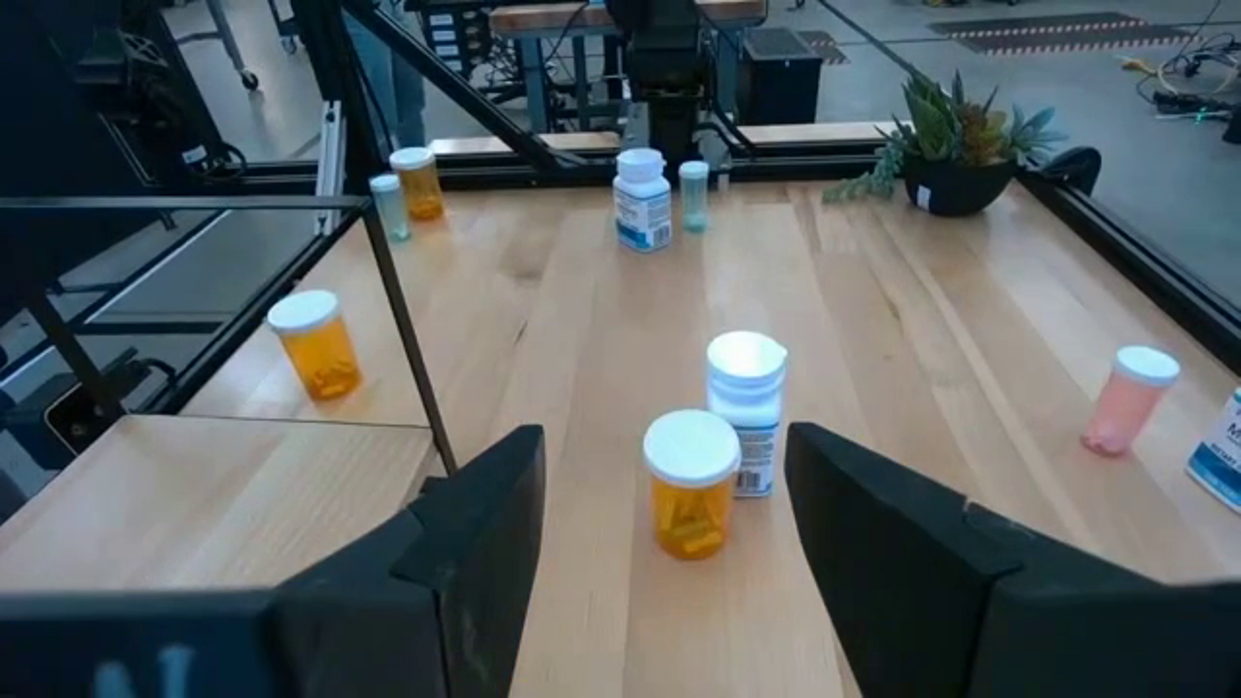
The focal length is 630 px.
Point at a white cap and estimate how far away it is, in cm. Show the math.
Position in the image: (691, 446)
Opposite edges: (644, 448), (739, 448)
Size in the image = 739 - 644 = 95 px
True size ~ 4.4 cm
Depth = focal length * true size / size in the image = 630 * 4.4 / 95 = 29.2 cm
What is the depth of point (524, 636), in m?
0.293
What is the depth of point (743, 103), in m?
2.578
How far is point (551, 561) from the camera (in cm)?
32.4
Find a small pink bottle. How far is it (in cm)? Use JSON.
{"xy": [1145, 367], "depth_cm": 32.3}
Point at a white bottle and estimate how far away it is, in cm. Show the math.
Position in the image: (640, 185)
Opposite edges: (640, 148), (644, 250)
Size in the image = sqrt((644 - 640)**2 + (250 - 148)**2) = 102 px
True size ~ 9.2 cm
Depth = focal length * true size / size in the image = 630 * 9.2 / 102 = 56.8 cm
